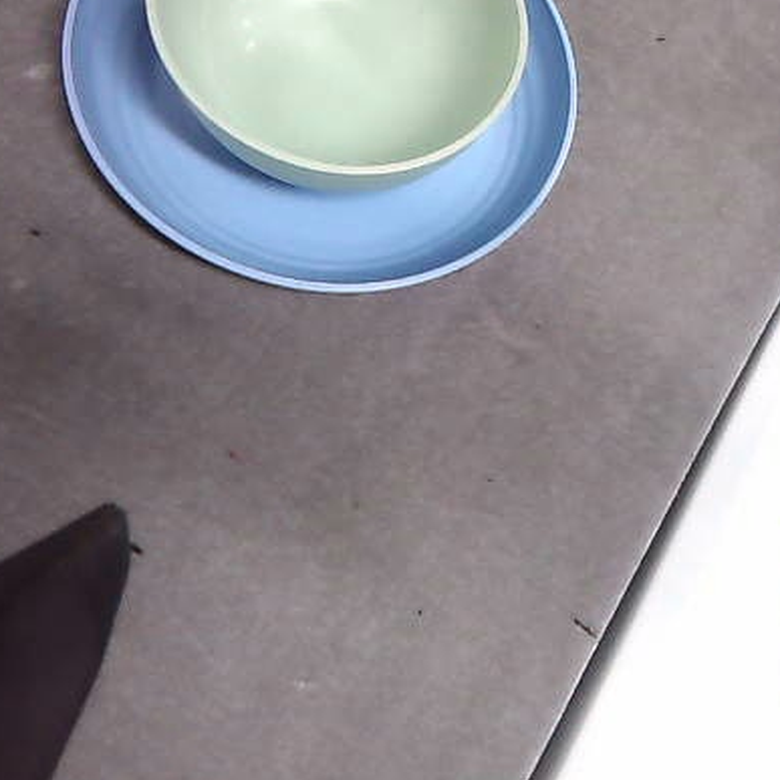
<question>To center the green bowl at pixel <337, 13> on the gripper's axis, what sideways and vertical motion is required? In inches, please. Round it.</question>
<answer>In gripper coordinates, pointing the fingers straight at the green bowl at pixel <337, 13> calls for a shift of 2 inches to the left and 2 inches up.</answer>
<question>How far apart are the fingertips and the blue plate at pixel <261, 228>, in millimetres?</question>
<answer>About 250 millimetres from the blue plate at pixel <261, 228>.</answer>
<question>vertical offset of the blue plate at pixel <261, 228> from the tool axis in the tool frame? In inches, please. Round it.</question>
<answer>The gripper's vertical error to the blue plate at pixel <261, 228>, expressed in its own frame, is 1 inch down.</answer>
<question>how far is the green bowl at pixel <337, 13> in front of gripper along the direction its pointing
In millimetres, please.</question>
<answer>Something like 304 millimetres.</answer>
